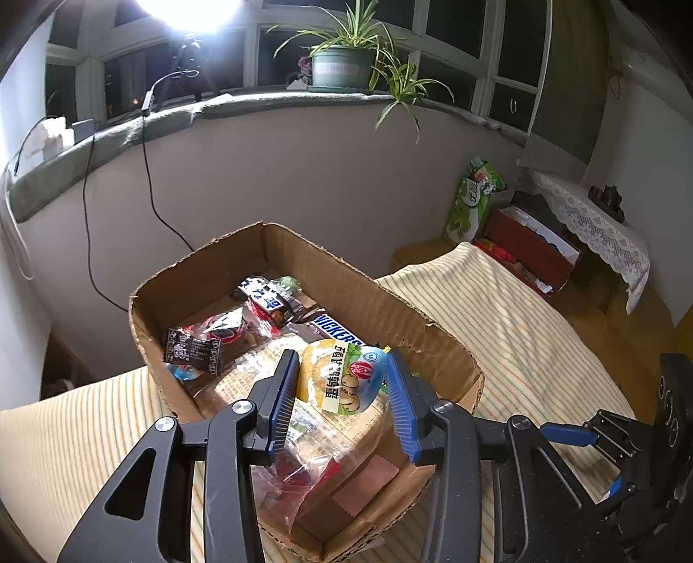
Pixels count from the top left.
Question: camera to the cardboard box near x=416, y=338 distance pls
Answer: 20.1 cm

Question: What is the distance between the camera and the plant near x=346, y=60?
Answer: 39.2 cm

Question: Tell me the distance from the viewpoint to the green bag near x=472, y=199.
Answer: 70.6 cm

